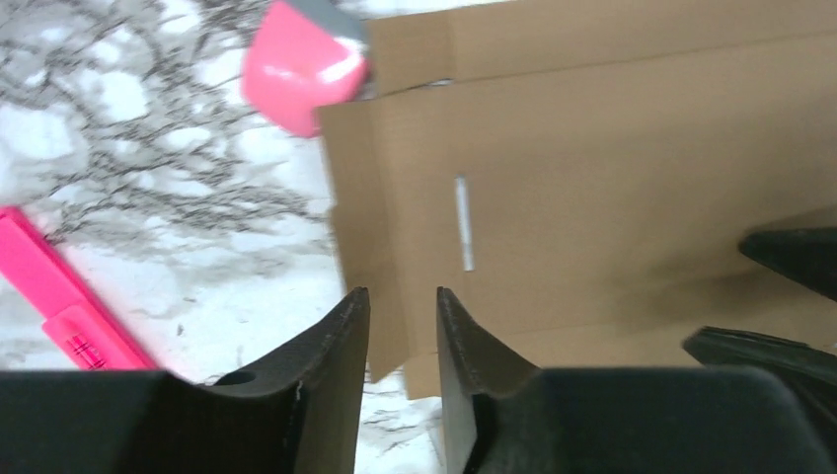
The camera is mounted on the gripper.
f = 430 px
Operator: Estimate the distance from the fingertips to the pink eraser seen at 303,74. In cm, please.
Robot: Roughly 9.4 cm.
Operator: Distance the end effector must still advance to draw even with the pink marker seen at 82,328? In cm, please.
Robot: 2.2 cm from the fingertips.
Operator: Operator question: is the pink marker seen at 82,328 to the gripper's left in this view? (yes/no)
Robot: Yes
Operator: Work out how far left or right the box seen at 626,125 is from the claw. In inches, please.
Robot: 4.0 in to the right, more or less.
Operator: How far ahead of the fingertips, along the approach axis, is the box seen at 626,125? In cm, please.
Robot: About 8.4 cm along the axis.
